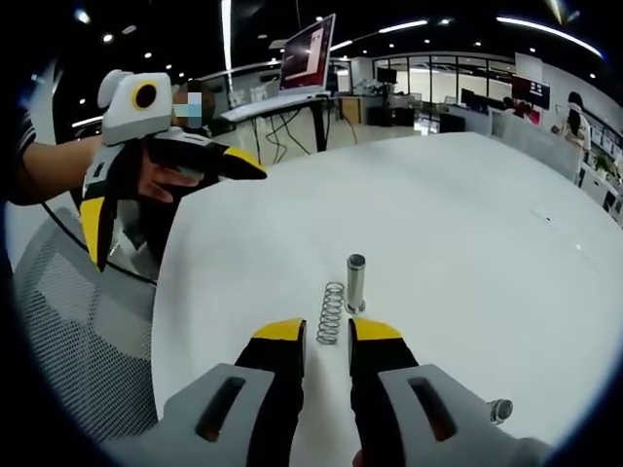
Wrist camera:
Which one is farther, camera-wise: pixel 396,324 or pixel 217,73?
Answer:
Pixel 217,73 is the more distant one.
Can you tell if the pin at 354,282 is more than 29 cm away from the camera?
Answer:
No
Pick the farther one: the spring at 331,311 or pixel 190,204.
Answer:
Pixel 190,204 is deeper.
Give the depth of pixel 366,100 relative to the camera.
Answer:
Approximately 427.7 cm.
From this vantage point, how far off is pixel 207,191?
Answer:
Pixel 207,191 sits about 40.2 cm away.
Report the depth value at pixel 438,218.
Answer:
About 23.8 cm from the camera.
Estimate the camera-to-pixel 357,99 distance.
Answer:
I'd say 430.1 cm.
